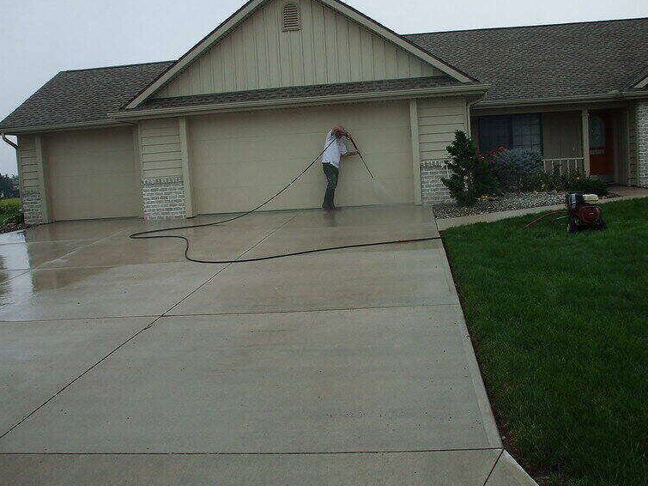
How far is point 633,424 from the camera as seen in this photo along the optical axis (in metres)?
3.66

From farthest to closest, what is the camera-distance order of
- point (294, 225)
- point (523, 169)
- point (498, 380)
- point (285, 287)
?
point (523, 169) → point (294, 225) → point (285, 287) → point (498, 380)

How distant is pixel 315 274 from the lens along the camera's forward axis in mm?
8159

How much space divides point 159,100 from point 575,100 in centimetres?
1019

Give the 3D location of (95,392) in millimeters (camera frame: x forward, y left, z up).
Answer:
(4718, 1527, -1002)

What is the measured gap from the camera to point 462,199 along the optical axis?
13.8 m

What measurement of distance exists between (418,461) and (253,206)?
1311cm

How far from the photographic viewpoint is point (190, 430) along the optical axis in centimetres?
404

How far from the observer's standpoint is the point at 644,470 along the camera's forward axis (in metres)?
3.22

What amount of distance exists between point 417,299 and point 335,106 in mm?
9768

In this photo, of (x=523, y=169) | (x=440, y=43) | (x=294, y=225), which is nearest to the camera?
(x=294, y=225)

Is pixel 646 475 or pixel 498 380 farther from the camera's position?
pixel 498 380

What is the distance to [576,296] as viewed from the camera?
625 centimetres

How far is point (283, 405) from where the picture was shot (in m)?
4.34

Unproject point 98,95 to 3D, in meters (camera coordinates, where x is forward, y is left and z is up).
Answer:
(19.01, 6.09, 3.97)

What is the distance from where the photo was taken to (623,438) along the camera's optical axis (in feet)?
11.5

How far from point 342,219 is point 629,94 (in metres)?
8.45

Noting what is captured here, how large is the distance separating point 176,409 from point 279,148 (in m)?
12.2

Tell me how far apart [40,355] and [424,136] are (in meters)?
11.2

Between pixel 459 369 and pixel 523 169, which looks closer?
pixel 459 369

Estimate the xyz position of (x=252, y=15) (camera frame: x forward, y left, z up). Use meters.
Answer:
(15.63, 1.58, 5.05)

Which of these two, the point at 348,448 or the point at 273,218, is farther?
the point at 273,218

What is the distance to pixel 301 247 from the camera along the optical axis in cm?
1014
